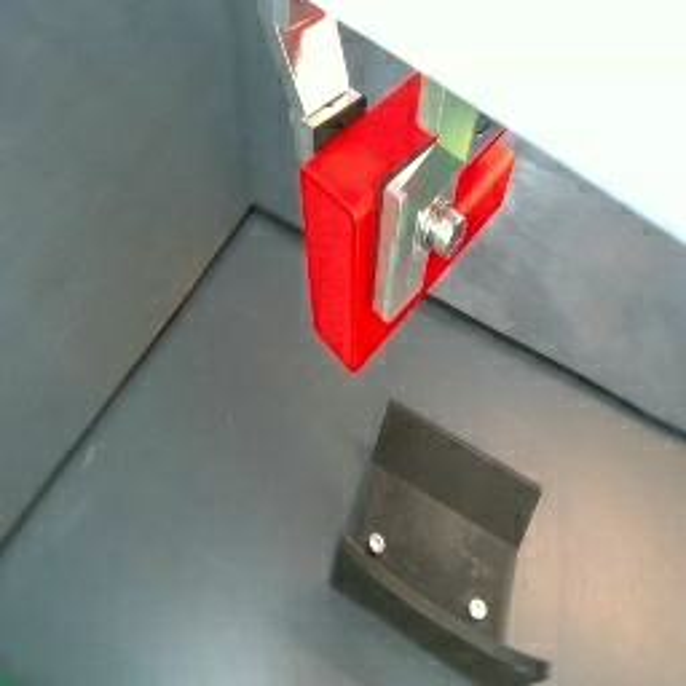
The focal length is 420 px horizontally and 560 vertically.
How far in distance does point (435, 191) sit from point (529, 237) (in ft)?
1.055

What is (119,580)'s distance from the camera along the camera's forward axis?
287 mm

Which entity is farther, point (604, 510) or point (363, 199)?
point (604, 510)

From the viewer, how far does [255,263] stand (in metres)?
0.428

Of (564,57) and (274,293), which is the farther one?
(274,293)

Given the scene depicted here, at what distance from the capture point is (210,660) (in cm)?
27.0

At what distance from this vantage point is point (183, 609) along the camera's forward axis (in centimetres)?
28.2

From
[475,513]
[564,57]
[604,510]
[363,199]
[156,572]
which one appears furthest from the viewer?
[604,510]

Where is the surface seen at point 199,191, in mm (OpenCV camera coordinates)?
(-132, -113, 408)

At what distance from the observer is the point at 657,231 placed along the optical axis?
0.365 meters

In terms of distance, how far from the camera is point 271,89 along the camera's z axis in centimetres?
44.1

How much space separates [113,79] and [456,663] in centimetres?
42.7

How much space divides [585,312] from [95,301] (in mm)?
426

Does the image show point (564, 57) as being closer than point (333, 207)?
Yes

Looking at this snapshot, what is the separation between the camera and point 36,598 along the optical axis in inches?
10.90

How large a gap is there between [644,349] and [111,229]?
1.546ft

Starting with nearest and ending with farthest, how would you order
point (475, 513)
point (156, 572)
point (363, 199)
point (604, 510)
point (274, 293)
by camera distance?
1. point (363, 199)
2. point (156, 572)
3. point (475, 513)
4. point (604, 510)
5. point (274, 293)

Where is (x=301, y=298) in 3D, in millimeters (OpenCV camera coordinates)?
(-33, -35, 412)

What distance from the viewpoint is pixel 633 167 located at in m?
0.063

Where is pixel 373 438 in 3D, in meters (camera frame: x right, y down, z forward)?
(0.032, 0.058, 0.351)

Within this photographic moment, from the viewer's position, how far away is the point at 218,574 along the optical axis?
0.294 meters

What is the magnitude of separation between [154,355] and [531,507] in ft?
1.054

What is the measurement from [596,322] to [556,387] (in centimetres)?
5.6
